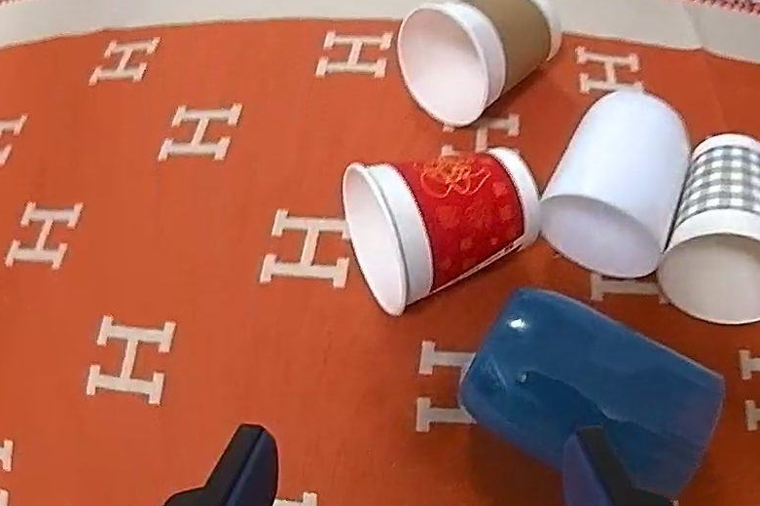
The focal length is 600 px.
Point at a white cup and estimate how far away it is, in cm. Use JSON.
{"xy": [619, 185], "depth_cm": 27.5}
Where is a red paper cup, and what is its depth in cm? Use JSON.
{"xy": [439, 229], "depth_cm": 26.0}
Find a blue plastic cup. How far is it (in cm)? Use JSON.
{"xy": [590, 389], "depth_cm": 22.8}
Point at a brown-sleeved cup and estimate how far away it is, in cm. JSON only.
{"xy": [478, 54], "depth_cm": 30.8}
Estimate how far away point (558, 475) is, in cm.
27.0
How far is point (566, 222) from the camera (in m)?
0.305
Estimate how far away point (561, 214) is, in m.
0.301
